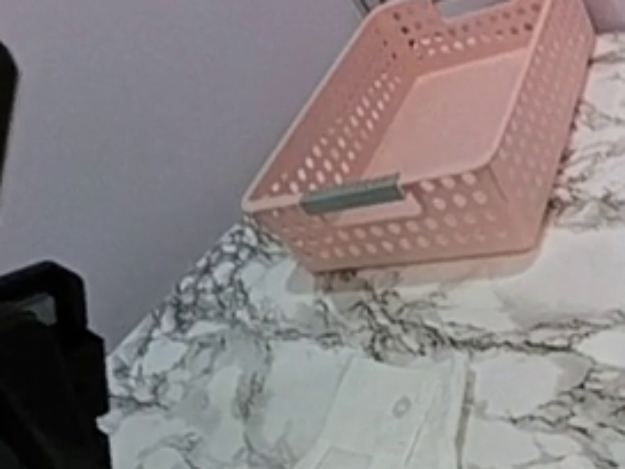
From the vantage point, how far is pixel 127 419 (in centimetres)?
60.6

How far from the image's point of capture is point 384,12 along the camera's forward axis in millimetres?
731

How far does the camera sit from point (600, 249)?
1.502 ft

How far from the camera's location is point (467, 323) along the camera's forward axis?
1.563 ft

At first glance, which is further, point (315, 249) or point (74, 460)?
point (315, 249)

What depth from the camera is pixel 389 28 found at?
2.410ft

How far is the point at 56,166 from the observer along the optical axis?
683mm

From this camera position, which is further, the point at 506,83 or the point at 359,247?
the point at 506,83

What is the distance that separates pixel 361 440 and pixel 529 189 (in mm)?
190

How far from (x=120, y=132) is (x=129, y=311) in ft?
0.56

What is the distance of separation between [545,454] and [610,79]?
0.34 meters

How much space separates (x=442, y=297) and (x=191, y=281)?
289 millimetres

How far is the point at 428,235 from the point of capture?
51.4cm

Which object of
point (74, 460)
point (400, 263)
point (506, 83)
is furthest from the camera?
point (506, 83)

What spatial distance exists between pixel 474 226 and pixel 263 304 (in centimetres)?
20.1

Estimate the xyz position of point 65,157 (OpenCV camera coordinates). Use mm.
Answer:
(-223, -72, 687)

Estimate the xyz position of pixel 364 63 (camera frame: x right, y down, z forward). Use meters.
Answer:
(0.048, -0.157, 0.708)

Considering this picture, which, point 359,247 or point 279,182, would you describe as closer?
point 359,247

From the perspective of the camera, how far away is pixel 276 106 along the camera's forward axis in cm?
80.9

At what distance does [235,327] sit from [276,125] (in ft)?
0.89

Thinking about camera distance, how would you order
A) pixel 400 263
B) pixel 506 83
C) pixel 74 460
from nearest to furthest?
pixel 74 460, pixel 400 263, pixel 506 83

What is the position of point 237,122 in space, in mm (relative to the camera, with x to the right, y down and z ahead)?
(-75, -113, 784)

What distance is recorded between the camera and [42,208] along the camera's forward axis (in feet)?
2.23
